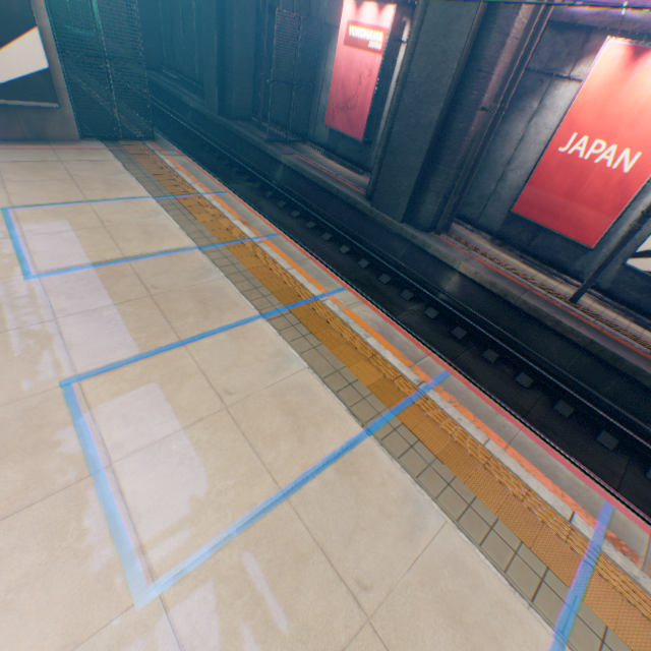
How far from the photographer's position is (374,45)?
12.4m

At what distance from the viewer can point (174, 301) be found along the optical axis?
6305 mm

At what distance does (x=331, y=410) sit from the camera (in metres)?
5.13

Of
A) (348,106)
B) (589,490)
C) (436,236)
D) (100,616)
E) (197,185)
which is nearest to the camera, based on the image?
(100,616)

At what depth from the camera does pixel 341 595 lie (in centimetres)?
343

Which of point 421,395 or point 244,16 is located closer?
point 421,395

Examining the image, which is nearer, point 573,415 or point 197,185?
point 573,415

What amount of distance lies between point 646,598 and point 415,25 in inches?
531

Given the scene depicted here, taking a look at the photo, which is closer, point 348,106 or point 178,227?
point 178,227

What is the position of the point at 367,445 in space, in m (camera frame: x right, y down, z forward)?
(0.62, 1.76, 4.80)

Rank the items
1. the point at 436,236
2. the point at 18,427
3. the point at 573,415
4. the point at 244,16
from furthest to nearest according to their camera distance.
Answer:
the point at 244,16 > the point at 436,236 > the point at 573,415 > the point at 18,427

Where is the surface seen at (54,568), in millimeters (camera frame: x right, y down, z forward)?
(-2630, 2354, 3158)

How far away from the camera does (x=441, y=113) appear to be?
31.3 ft

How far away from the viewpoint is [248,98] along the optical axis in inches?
720

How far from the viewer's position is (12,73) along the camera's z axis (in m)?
9.09

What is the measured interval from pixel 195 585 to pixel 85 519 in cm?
139

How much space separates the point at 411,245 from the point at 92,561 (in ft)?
36.7

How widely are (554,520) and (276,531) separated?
3842mm

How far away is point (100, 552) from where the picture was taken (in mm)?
3309

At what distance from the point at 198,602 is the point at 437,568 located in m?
2.62

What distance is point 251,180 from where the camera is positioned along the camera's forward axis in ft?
50.5

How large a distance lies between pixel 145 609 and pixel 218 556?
712mm

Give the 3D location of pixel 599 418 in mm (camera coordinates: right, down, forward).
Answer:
(6471, 2197, 7684)
